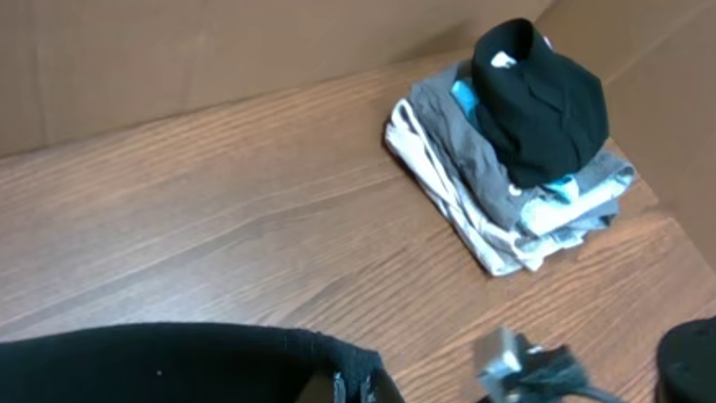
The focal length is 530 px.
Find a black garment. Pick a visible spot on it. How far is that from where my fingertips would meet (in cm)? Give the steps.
Where the fingertips would meet: at (348, 387), depth ≈ 9.5 cm
Black garment: at (543, 115), depth ≈ 65.2 cm
Ahead = object depth - fingertip depth = 65.2 - 9.5 = 55.7 cm
Right of the fingertips ≈ 23.3 cm
Down from the fingertips ≈ -13.7 cm
Total distance = √(ahead² + right² + down²) = √(55.7² + 23.3² + (-13.7)²) = 61.9 cm
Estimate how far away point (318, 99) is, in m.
0.716
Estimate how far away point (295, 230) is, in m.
0.609
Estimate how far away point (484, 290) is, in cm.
66.8
